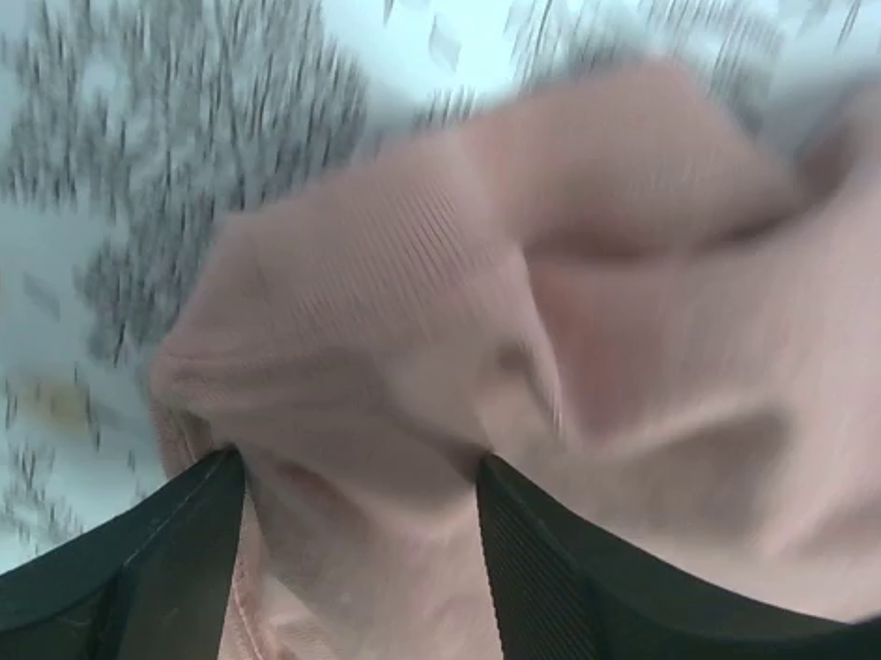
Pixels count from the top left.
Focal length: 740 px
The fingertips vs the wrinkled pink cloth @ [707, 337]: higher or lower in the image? lower
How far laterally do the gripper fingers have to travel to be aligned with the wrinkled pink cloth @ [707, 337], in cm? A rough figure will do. right by 6 centimetres
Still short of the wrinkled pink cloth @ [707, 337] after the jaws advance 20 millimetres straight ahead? no
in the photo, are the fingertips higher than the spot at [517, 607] yes
